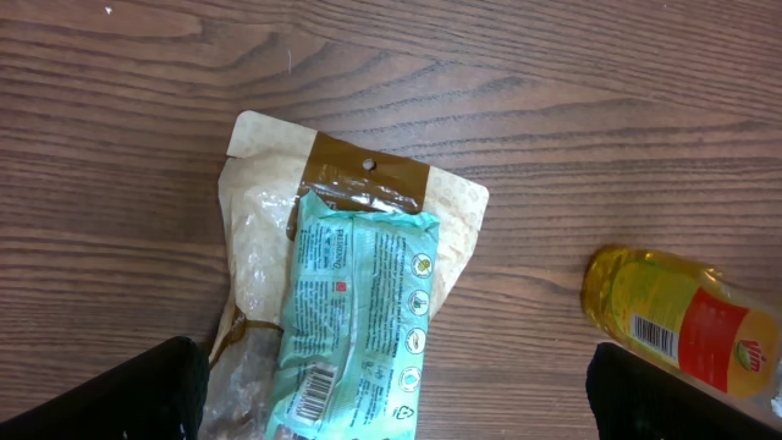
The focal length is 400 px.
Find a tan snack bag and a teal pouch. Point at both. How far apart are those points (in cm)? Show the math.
Tan snack bag: at (288, 160), depth ~ 21.4 cm
Teal pouch: at (357, 303), depth ~ 20.0 cm
Offset across the image ~ 8.3 cm
Depth offset = 21.4 - 20.0 = 1.4 cm
Straight-line distance = sqrt(offset across the image**2 + depth offset**2) = sqrt(8.3**2 + 1.4**2) = 8.4 cm
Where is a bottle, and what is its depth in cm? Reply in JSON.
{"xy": [697, 324], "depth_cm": 19.8}
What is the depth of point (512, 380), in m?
0.275
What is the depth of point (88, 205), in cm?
21.4
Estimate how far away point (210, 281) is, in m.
0.230
